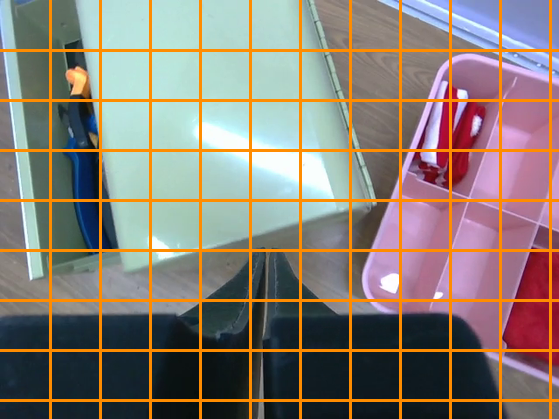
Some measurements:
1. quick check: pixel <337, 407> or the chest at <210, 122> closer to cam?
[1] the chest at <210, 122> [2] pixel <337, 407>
2
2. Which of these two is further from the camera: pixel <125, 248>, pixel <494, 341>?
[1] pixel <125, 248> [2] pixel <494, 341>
2
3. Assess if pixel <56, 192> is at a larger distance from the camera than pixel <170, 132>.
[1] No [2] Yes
2
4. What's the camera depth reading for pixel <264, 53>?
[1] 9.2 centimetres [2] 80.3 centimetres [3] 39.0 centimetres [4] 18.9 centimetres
4
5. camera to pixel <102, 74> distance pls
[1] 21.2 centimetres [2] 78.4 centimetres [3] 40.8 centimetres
1
